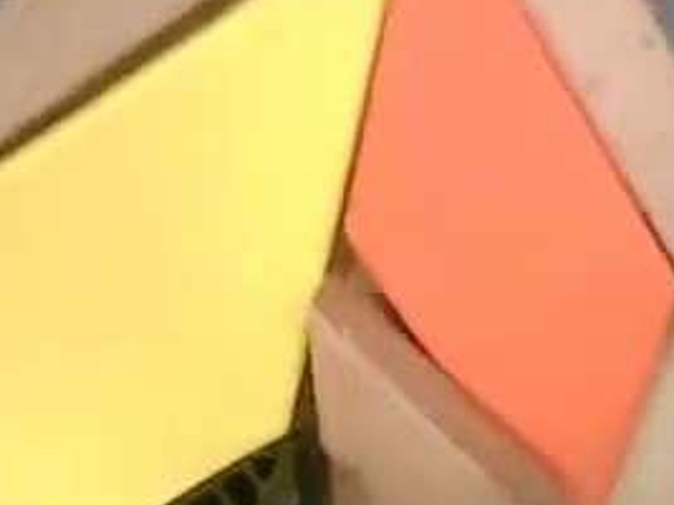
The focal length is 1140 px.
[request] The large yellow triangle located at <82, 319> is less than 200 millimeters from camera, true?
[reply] Yes
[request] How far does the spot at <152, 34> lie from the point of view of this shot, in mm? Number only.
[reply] 103
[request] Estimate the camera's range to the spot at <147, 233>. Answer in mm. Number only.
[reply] 109
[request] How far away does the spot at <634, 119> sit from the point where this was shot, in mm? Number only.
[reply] 107
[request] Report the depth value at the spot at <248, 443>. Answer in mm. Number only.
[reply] 117
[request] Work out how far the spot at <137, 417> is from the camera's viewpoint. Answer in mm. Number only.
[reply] 116
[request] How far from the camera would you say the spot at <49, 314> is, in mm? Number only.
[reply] 112
